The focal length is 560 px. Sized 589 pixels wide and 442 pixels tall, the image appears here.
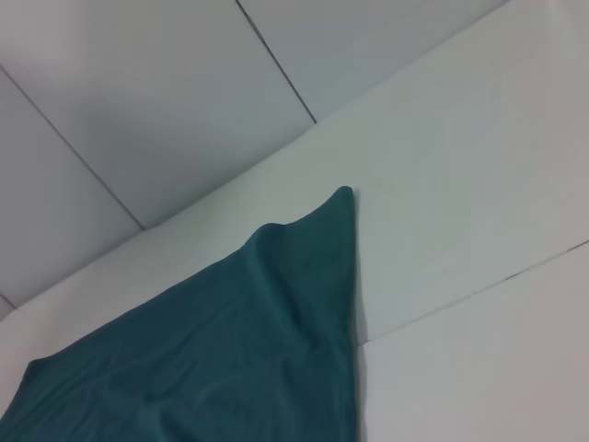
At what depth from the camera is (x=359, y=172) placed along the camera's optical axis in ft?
2.232

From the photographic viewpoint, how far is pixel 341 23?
86.7 cm

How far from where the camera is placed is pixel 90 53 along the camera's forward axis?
886 millimetres

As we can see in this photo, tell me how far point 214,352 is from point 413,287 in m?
0.204

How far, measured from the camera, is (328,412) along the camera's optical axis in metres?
0.373

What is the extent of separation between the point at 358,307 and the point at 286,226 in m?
0.218

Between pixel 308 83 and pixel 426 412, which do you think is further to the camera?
pixel 308 83

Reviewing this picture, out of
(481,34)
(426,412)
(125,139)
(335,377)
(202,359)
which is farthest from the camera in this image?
(125,139)

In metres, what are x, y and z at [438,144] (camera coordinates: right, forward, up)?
(0.153, 0.614, 0.087)

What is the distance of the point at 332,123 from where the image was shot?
90.5cm

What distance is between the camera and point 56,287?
3.640ft

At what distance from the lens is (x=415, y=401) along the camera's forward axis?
1.123ft

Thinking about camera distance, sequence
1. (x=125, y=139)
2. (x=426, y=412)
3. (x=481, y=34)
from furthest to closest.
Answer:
(x=125, y=139) → (x=481, y=34) → (x=426, y=412)

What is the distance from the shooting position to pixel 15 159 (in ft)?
3.294

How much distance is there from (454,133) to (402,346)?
308 millimetres

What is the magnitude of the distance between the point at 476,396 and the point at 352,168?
0.419 meters

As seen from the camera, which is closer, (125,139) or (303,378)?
(303,378)

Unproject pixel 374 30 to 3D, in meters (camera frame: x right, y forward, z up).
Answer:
(0.116, 0.870, 0.298)

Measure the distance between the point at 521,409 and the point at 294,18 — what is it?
0.714 metres

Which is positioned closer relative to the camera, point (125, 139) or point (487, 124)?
point (487, 124)

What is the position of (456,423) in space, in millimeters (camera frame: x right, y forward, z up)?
(87, 313, -111)

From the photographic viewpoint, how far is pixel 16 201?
41.29 inches

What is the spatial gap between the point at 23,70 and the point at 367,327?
2.506ft
